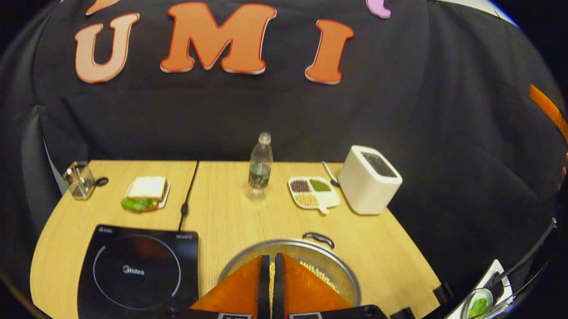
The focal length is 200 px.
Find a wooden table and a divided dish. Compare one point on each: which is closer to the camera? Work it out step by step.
Wooden table: pixel (233, 211), depth ≈ 49.5 cm
Divided dish: pixel (312, 192), depth ≈ 59.0 cm
Depths: 49.5 < 59.0
Closer to the camera: wooden table
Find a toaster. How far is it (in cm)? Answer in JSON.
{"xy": [368, 180], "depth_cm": 47.7}
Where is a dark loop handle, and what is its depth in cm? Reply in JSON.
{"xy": [318, 237], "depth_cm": 42.8}
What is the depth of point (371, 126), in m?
0.684
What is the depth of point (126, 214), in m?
0.398
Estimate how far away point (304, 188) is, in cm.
60.2
